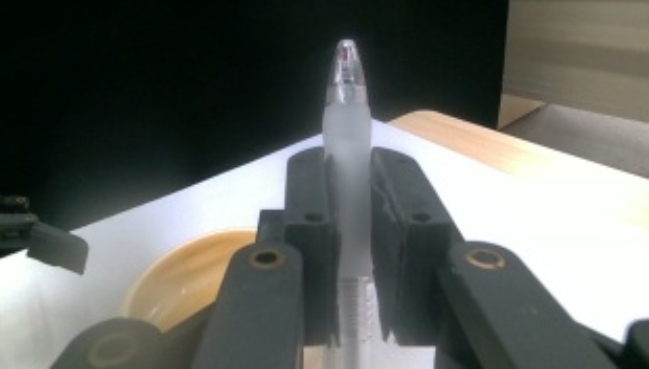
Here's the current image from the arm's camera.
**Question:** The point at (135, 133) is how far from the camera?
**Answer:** Approx. 41.2 in.

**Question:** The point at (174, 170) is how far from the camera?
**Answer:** Approx. 44.3 in.

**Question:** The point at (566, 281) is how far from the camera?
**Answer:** Approx. 12.0 in.

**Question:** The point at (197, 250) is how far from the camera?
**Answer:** Approx. 9.4 in.

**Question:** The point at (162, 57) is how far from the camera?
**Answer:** Approx. 40.8 in.

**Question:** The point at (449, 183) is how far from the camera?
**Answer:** Approx. 16.8 in.

